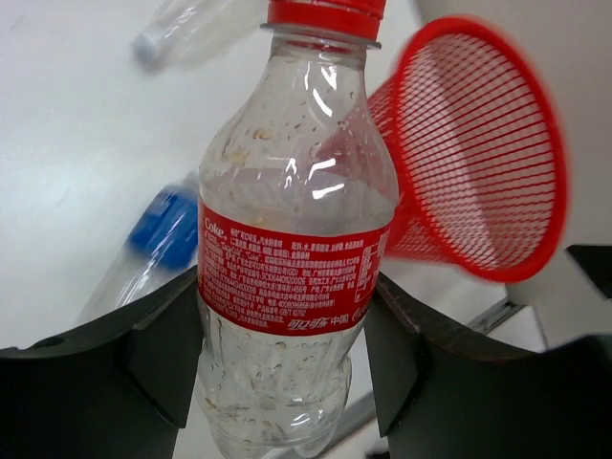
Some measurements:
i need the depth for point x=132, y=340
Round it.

Roughly 8 cm.

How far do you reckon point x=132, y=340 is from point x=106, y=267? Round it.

Roughly 33 cm.

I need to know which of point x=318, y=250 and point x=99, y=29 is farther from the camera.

Point x=99, y=29.

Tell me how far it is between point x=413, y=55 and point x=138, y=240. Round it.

Roughly 31 cm.

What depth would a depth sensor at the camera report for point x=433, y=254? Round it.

Roughly 36 cm.

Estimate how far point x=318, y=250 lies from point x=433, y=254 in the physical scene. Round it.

Roughly 30 cm.

